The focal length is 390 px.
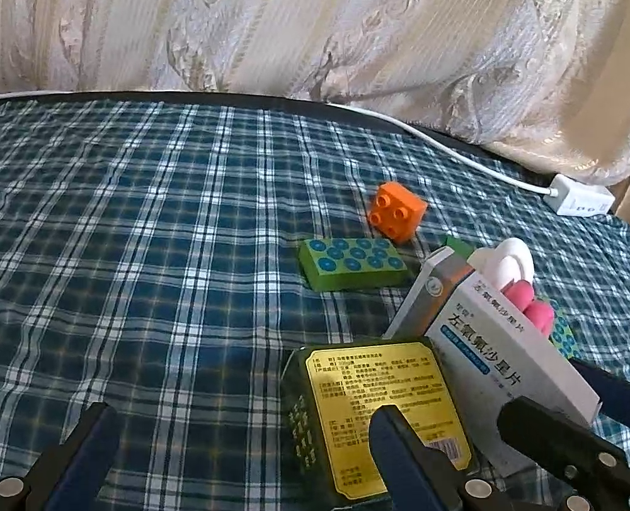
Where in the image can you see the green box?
(362, 416)

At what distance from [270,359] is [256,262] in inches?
2.63

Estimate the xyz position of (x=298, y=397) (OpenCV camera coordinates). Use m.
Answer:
(-0.005, 0.054, 0.141)

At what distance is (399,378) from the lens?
0.150 meters

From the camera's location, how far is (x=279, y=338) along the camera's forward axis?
188 millimetres

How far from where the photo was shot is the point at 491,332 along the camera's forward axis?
14.5 cm

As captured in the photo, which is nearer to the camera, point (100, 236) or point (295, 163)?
point (100, 236)

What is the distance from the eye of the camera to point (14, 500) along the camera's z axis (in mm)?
49

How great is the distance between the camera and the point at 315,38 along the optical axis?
0.386 m

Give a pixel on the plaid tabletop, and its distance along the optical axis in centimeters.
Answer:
(21,267), 17.7 centimeters

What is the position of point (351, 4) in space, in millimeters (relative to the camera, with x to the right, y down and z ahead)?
(53, -275, 361)

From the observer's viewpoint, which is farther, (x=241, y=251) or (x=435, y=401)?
(x=241, y=251)

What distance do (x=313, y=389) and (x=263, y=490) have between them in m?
0.046

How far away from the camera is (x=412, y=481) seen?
80 mm

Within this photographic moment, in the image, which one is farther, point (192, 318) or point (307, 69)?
point (307, 69)

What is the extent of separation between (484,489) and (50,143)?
0.382 meters

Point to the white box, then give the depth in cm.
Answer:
(506, 355), 14.3 cm

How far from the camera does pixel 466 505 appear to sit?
68 millimetres

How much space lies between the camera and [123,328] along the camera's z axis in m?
0.169

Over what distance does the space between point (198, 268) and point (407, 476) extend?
16.4cm
